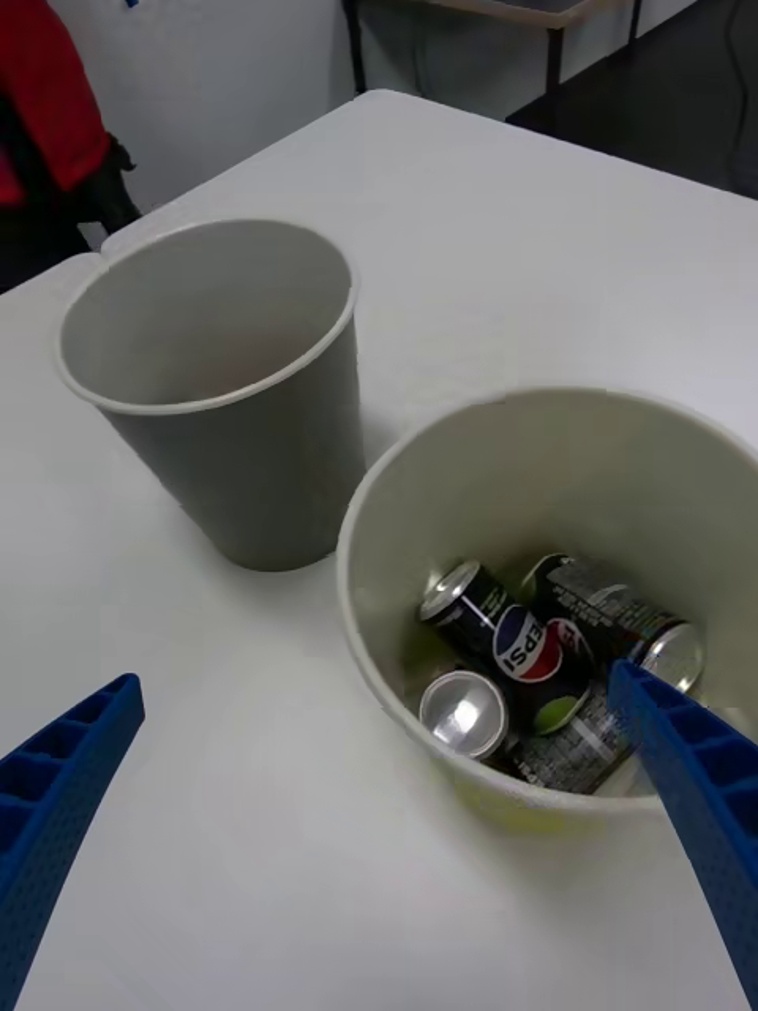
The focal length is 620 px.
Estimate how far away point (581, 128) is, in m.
2.695
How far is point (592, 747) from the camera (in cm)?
37.1
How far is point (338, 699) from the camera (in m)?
0.472
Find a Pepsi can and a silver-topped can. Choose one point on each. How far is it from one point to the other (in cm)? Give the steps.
Pepsi can: pixel (501, 632), depth ≈ 37.5 cm
Silver-topped can: pixel (461, 711), depth ≈ 34.8 cm
Difference across the image ≈ 4.8 cm
Depth difference = 37.5 - 34.8 = 2.7 cm
Total distance = √(difference across the image² + depth difference²) = √(4.8² + 2.7²) = 5.5 cm
